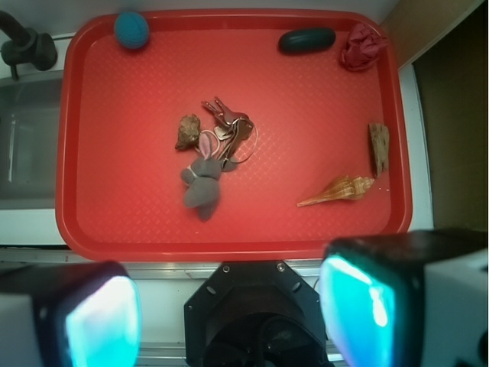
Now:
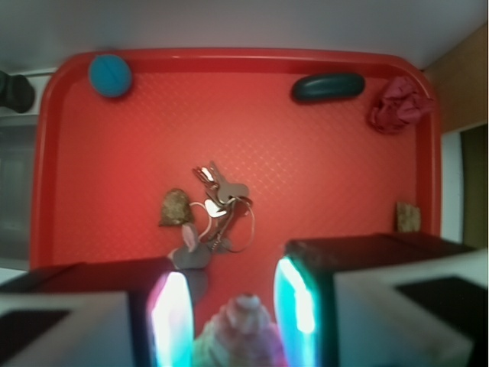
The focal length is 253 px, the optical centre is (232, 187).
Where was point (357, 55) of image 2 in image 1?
[327, 13]
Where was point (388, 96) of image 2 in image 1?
[352, 39]
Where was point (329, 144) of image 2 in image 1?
[311, 80]
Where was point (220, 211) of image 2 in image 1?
[226, 135]
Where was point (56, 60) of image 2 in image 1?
[78, 24]
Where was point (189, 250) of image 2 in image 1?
[205, 158]
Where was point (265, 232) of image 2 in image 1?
[265, 152]
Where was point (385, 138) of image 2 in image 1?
[354, 75]
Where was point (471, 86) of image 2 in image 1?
[414, 24]
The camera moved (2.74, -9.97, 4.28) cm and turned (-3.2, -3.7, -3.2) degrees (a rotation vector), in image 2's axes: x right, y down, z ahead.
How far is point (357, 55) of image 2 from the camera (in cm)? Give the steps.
Same point in image 1: (327, 13)
Lens distortion: too large to triangulate
Depth ~ 24.1 cm
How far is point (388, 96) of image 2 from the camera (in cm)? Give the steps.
Same point in image 1: (352, 39)
Lens distortion: too large to triangulate
Depth ~ 22.2 cm
